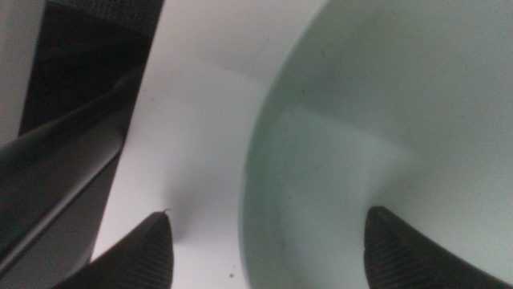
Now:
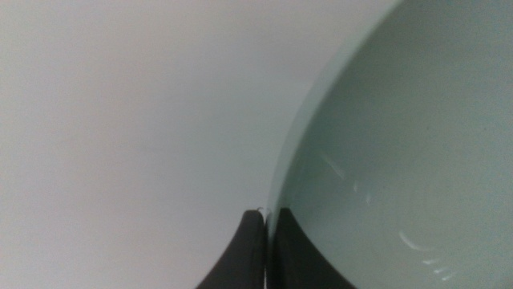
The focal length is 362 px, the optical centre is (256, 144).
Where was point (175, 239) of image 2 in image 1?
out of view
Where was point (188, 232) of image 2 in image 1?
out of view
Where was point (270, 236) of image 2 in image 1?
on the gripper
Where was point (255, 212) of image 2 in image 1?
on the gripper
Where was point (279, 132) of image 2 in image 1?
out of view
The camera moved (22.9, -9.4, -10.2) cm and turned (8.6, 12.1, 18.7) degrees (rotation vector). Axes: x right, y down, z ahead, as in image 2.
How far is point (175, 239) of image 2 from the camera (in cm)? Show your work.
Match in image 1: out of view, so can't triangulate
Estimated depth ≈ 27.4 cm
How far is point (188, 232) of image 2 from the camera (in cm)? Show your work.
Match in image 1: out of view, so can't triangulate
Estimated depth ≈ 27.7 cm
